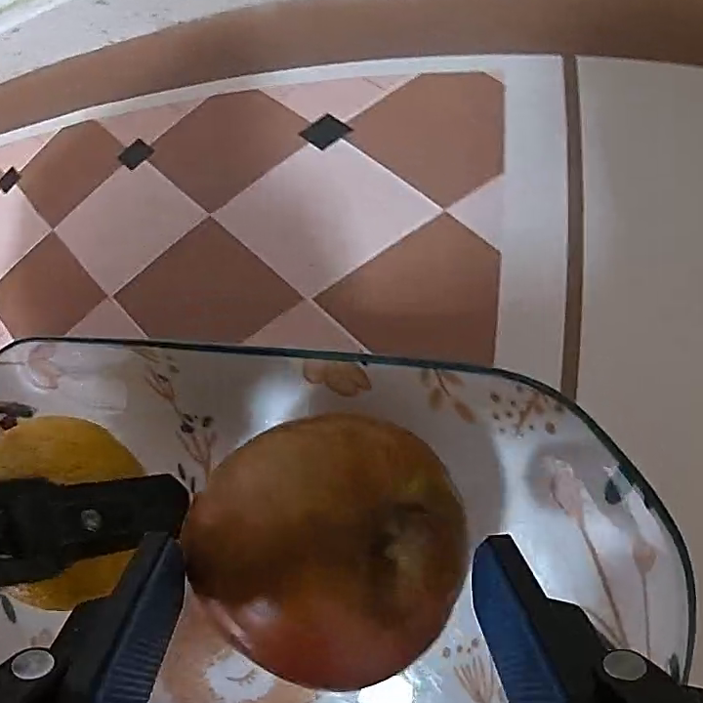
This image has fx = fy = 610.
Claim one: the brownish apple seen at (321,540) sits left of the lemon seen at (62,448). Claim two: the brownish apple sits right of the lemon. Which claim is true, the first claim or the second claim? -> the second claim
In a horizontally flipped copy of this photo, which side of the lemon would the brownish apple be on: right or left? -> left
